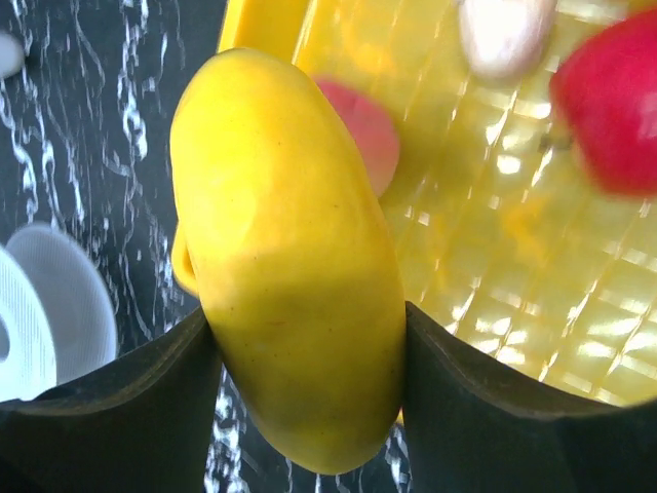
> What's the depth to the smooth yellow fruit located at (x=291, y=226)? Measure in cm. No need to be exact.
Approximately 10cm
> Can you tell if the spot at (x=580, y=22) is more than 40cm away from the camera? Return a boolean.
False
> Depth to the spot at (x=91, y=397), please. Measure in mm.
Approximately 69mm
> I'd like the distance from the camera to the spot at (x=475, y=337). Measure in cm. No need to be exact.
Approximately 28cm
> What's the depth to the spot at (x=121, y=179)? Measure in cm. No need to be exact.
Approximately 40cm
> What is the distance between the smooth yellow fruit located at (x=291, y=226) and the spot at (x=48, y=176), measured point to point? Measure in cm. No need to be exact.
Approximately 45cm
